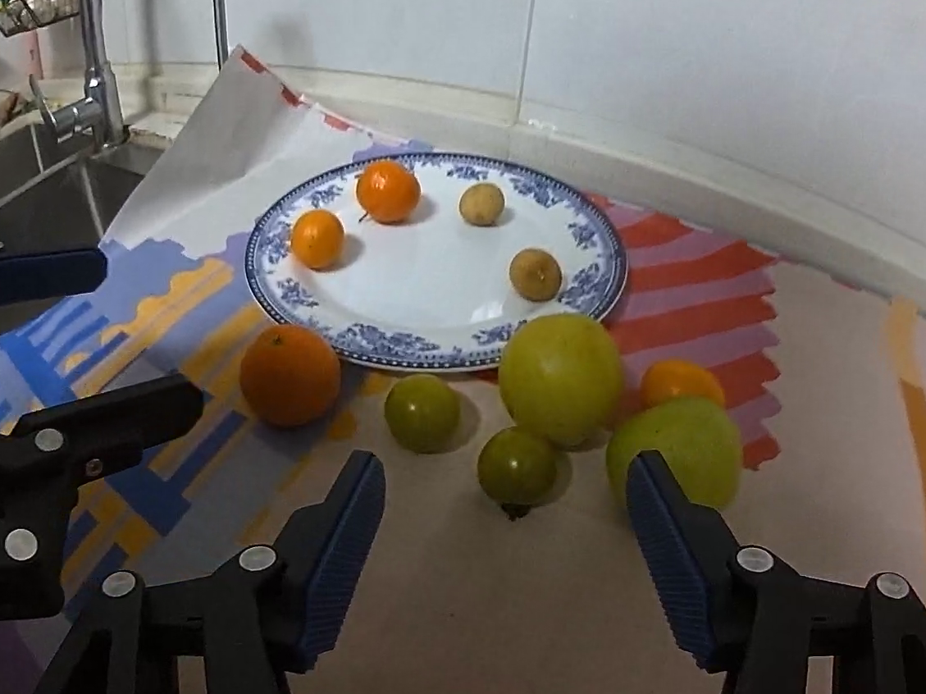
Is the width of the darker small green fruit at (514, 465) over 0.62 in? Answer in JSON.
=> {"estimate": true}
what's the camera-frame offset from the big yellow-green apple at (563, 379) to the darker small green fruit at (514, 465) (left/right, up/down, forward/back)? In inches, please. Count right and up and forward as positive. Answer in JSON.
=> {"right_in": -0.7, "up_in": -1.1, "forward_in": -0.4}
